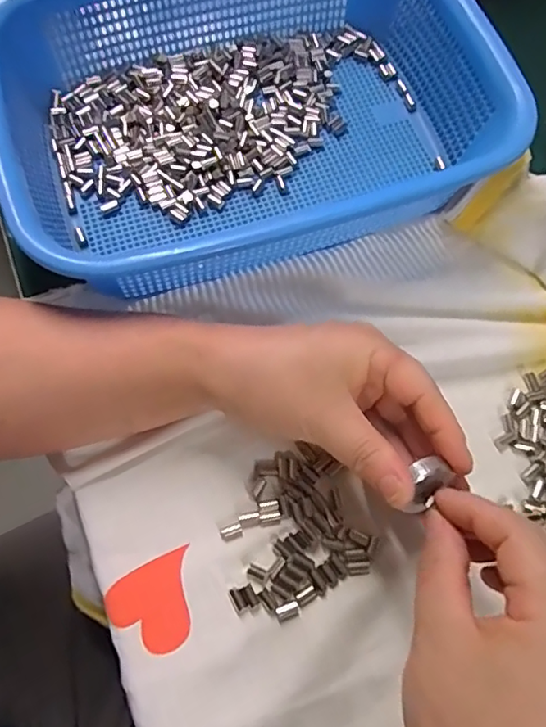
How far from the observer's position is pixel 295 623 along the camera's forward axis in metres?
0.28

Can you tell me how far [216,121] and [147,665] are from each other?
0.32 meters

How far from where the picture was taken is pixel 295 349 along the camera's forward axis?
25.6 centimetres

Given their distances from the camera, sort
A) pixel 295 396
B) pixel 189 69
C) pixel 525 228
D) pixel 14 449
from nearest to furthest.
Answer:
pixel 295 396
pixel 14 449
pixel 525 228
pixel 189 69

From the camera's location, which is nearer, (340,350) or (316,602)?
(340,350)

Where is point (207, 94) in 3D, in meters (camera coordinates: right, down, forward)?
(-0.044, -0.181, 0.351)

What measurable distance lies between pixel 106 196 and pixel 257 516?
21.1 cm

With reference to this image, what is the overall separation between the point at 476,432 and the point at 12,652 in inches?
13.23

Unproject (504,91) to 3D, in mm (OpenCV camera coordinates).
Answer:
(129, -153, 299)

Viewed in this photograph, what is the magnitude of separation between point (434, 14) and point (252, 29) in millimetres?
123

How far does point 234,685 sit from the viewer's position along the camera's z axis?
27.2 cm

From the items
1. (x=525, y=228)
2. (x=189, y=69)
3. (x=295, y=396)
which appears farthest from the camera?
(x=189, y=69)

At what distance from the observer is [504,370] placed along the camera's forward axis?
327 mm

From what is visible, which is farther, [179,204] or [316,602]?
[179,204]

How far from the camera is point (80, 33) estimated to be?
326 millimetres

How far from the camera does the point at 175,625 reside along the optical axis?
10.93 inches

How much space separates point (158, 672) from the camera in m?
0.27

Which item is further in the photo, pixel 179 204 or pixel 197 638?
pixel 179 204

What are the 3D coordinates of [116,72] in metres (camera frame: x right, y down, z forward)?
(-0.107, -0.201, 0.356)

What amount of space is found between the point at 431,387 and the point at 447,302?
0.09m

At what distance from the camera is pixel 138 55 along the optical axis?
356 mm

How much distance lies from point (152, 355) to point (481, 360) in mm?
188

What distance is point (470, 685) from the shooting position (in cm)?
20.1
